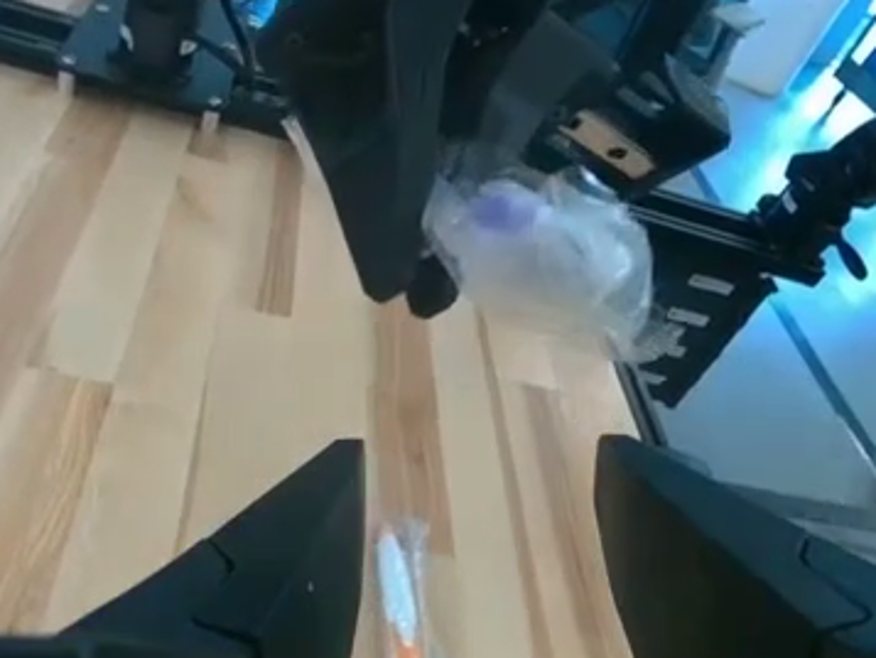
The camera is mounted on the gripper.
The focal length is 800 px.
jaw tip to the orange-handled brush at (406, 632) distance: 0.270m
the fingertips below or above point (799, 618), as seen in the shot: above
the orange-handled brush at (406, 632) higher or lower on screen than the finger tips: lower
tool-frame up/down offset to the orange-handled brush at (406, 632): down: 0.194m
